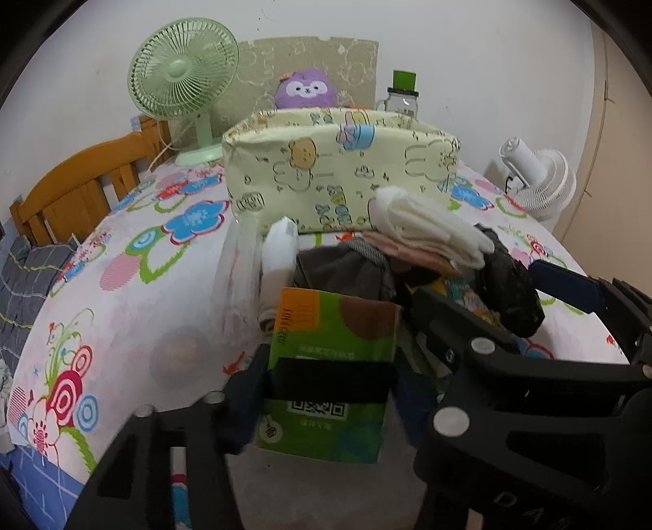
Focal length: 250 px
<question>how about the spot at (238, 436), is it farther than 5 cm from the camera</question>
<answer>yes</answer>
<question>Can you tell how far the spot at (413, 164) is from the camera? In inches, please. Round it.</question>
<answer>That's 7 in.</answer>
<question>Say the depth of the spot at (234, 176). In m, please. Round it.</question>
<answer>Estimated at 0.17 m.</answer>
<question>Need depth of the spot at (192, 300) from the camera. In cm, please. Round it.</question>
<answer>The depth is 17 cm.</answer>
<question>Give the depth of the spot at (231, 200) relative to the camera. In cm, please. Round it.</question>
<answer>Depth: 19 cm.</answer>
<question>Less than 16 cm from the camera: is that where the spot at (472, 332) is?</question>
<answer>yes</answer>
